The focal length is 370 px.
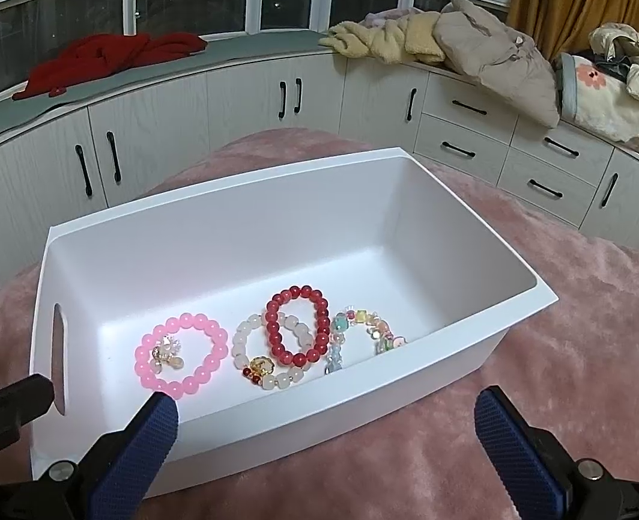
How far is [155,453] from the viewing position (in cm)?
8.5

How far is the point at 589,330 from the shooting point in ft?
0.890

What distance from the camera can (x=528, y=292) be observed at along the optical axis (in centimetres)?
18.9

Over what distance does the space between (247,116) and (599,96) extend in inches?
44.58

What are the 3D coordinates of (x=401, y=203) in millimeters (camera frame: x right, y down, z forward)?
(72, -50, 317)

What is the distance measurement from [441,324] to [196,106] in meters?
0.896

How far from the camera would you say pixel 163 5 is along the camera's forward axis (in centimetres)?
118.9

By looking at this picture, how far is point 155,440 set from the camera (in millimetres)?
87

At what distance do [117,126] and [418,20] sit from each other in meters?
1.095

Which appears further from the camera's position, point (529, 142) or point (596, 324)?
point (529, 142)

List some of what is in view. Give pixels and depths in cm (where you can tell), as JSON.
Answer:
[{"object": "red bracelet", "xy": [299, 329]}, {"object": "pink bracelet", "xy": [182, 353]}, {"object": "white plastic bin", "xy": [448, 223], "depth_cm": 26.7}, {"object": "white bracelet", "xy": [241, 362]}, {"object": "pink plush blanket", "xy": [448, 517], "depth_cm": 17.7}, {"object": "multicoloured pastel bracelet", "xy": [367, 334]}]

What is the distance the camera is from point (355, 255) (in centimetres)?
34.7

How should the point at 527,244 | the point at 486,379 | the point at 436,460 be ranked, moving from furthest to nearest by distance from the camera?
1. the point at 527,244
2. the point at 486,379
3. the point at 436,460

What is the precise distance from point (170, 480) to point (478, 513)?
18.9 centimetres

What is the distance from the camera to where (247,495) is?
0.185m

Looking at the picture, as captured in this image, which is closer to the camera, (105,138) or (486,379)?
(486,379)

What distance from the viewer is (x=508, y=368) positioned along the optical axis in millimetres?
256

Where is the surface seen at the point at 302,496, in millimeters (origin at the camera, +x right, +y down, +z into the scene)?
(-11, 139, 186)
